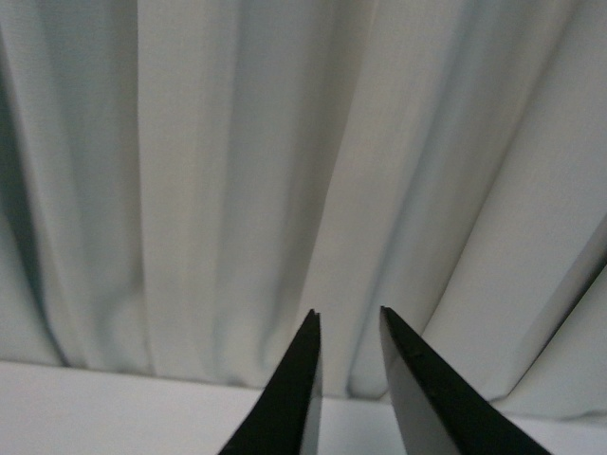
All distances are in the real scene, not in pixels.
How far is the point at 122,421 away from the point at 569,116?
44.7 cm

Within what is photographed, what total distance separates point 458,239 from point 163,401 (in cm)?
33.1

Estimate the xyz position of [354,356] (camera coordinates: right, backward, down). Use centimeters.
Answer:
(5.2, -38.6, 12.8)

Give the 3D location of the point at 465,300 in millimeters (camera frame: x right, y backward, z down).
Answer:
(131, -306, 56)

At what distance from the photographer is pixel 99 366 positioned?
40.1cm

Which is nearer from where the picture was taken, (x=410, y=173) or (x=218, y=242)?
(x=410, y=173)

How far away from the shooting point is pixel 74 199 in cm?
29.5

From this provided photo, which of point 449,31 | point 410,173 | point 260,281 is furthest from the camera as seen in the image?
point 260,281

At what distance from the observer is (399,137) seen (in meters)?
0.226

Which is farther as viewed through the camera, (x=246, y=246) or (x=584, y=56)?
(x=246, y=246)

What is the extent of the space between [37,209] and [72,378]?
0.192m

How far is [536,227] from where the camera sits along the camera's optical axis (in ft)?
0.856

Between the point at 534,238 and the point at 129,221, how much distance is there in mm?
310

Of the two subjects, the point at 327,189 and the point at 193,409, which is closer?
the point at 327,189

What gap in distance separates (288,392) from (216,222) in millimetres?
230

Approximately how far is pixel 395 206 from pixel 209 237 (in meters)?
0.143

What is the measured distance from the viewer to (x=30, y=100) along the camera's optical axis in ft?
0.783

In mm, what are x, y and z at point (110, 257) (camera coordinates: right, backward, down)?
(-171, -333, 22)

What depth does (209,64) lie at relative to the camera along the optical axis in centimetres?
21.5

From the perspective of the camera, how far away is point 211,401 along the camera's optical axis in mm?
404

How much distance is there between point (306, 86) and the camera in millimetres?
238

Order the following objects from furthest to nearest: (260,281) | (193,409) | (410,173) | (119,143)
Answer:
1. (193,409)
2. (260,281)
3. (119,143)
4. (410,173)

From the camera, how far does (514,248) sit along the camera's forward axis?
273 millimetres
